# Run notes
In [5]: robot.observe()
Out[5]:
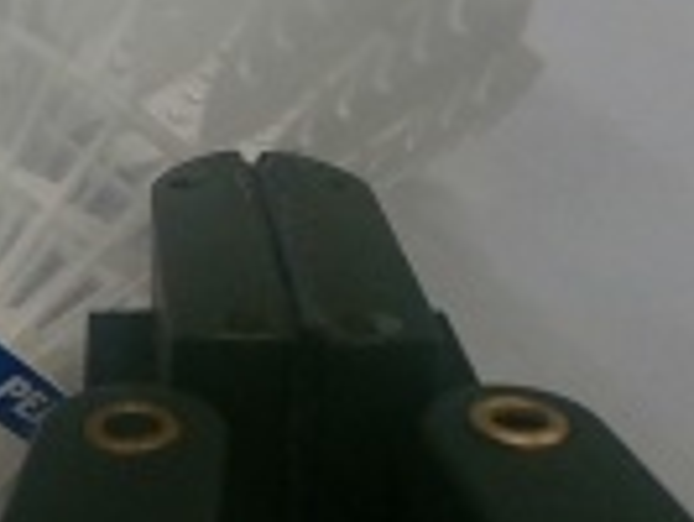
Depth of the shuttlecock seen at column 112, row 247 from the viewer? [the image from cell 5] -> 11.6 cm
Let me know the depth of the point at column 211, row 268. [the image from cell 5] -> 9.0 cm
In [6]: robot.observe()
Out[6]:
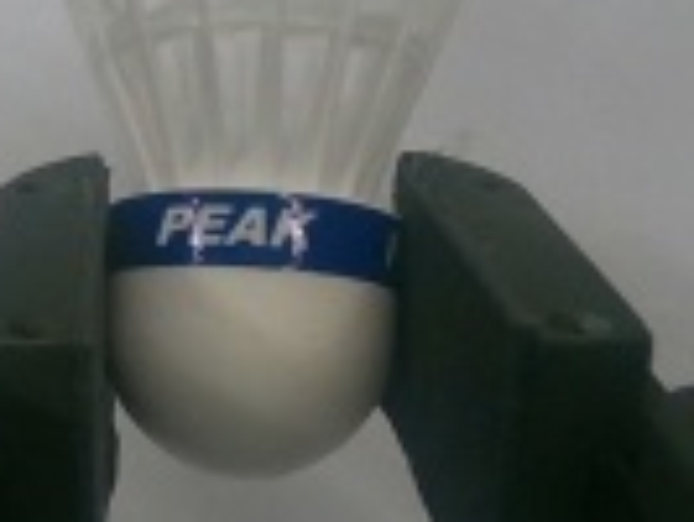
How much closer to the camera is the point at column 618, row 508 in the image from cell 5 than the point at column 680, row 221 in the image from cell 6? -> 9.9 cm
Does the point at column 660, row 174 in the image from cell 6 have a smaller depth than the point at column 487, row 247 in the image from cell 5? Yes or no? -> no
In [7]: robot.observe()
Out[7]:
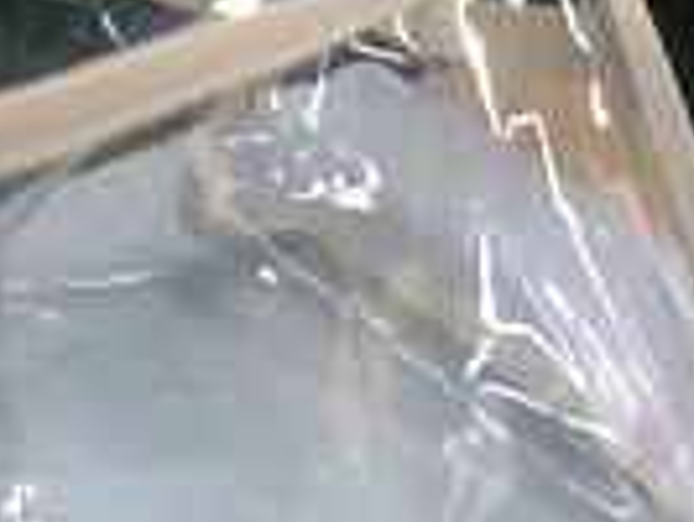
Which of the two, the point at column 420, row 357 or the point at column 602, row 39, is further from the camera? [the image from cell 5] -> the point at column 602, row 39
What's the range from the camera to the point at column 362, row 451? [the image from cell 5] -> 8.2 cm
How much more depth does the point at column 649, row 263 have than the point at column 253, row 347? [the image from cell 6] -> 7.4 cm
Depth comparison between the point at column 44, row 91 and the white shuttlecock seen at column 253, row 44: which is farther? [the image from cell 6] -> the point at column 44, row 91
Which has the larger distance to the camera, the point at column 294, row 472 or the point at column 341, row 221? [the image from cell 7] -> the point at column 341, row 221
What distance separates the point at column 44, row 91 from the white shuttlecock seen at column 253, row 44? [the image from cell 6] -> 9.2 cm
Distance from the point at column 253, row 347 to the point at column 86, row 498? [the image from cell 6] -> 2.0 cm
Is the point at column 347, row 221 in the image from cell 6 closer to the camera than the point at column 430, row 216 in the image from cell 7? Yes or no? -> yes
